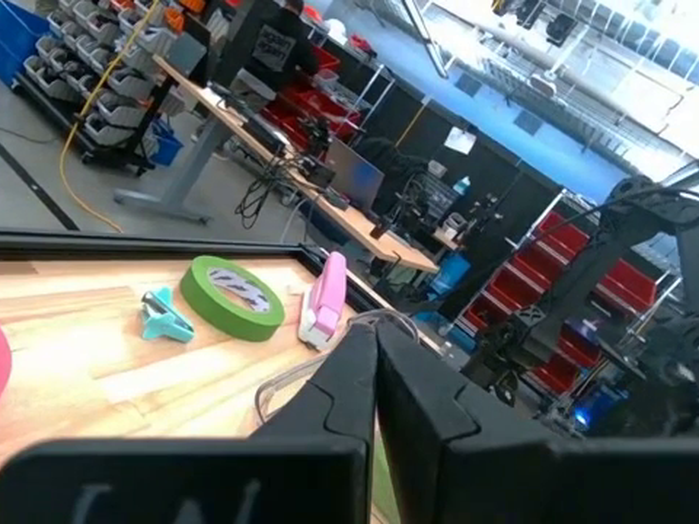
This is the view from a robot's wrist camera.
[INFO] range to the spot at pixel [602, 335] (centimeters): 419.7
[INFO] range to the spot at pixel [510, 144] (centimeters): 486.9
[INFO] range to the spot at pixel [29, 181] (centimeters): 222.1
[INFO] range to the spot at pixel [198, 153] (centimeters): 283.2
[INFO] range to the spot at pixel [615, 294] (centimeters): 424.7
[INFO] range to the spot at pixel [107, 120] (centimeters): 276.7
